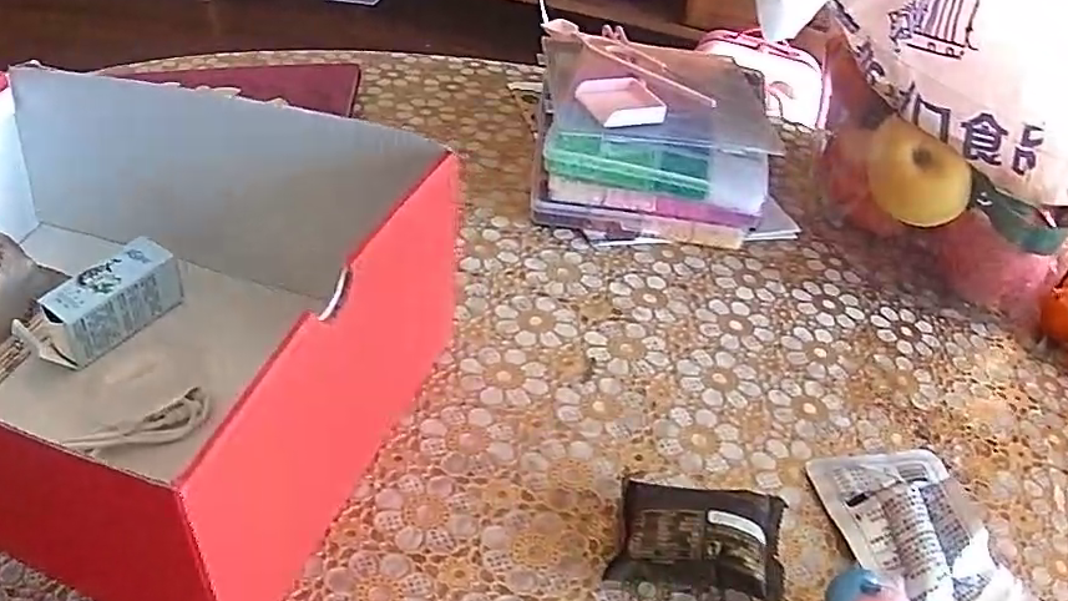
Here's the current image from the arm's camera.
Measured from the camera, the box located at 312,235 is 45.4 cm away.
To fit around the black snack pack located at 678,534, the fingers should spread 3.9 cm.
